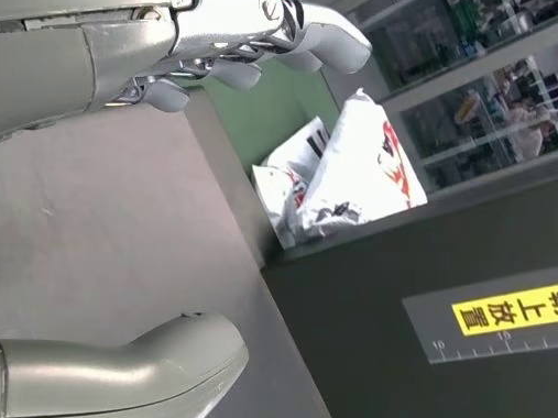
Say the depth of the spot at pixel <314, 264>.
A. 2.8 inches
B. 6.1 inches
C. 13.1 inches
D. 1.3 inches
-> C.
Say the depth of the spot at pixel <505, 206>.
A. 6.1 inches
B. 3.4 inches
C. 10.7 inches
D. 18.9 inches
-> C.
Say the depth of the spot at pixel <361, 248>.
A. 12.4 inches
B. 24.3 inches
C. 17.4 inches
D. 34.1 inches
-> A.
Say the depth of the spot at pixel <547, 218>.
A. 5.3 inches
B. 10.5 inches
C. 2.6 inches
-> B.
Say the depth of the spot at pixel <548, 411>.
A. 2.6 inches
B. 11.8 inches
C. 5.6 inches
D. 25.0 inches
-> B.
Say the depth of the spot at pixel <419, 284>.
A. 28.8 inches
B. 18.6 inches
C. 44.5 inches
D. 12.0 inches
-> D.
